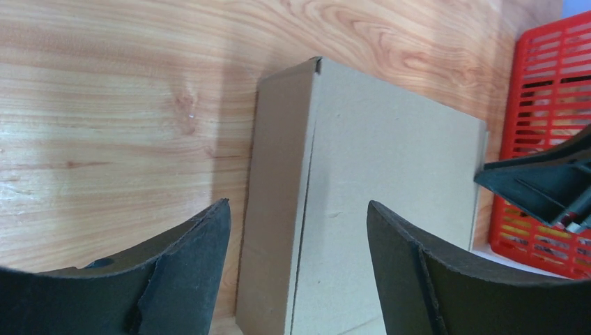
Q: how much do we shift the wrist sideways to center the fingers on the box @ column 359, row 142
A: Right by 0.041 m.
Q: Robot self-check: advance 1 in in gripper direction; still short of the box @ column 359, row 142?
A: Yes.
